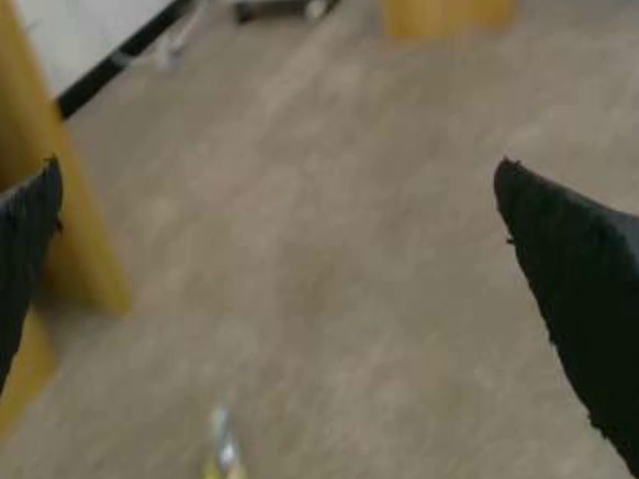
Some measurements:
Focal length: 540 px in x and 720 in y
Input: Is pixel (557, 121) nearer than 50 inches to the camera or not?
Output: Yes.
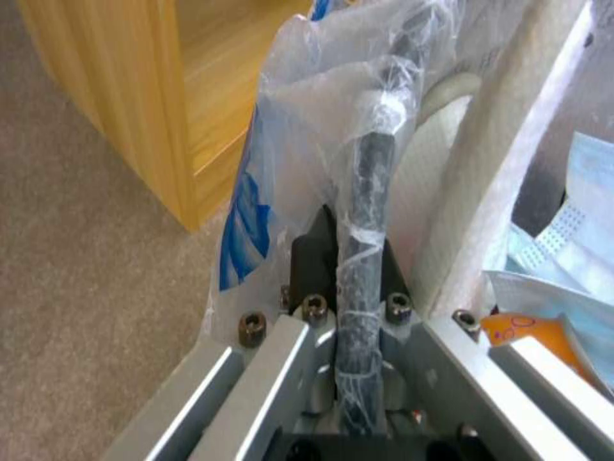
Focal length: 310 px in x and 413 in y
Input: Is pixel (190, 331) nearer than 40 inches to the camera or not?
Output: Yes.
